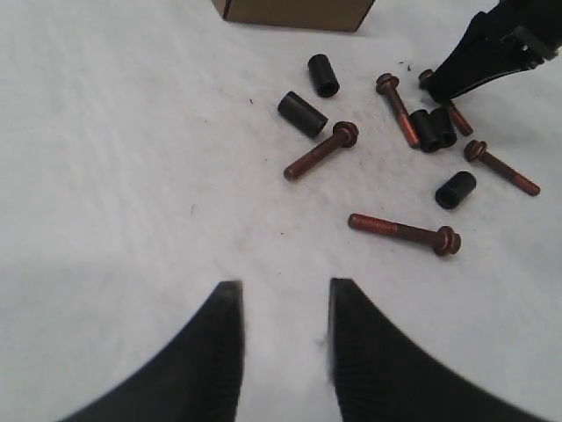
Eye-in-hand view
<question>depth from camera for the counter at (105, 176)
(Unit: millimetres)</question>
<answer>224 millimetres</answer>
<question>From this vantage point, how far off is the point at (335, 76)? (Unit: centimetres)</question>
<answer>34.5 centimetres</answer>
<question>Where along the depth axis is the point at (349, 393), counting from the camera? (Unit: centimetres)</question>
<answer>9.6 centimetres</answer>
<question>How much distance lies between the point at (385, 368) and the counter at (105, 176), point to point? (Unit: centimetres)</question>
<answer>18.8 centimetres</answer>
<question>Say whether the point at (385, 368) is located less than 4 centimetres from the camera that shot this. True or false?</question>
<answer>false</answer>
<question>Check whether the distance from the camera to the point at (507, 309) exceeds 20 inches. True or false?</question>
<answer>false</answer>
